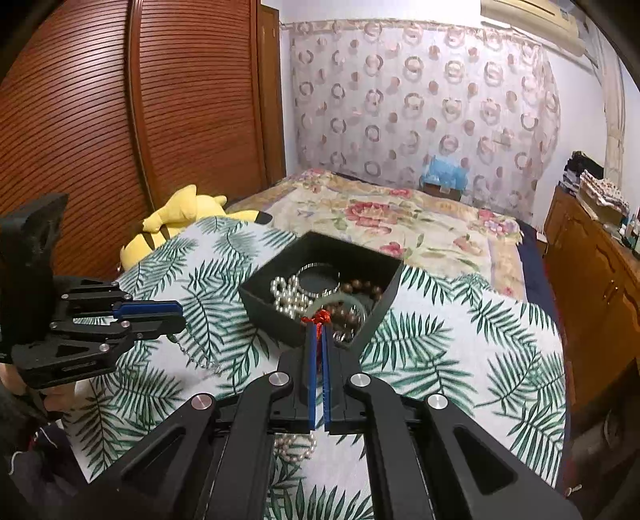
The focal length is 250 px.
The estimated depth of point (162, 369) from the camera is 22 centimeters.
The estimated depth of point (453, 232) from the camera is 98 centimeters.
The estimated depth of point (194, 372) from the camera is 22 centimeters.
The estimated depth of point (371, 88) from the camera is 157 centimeters.
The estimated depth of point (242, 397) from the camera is 7 centimeters.
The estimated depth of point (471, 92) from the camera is 121 centimeters.
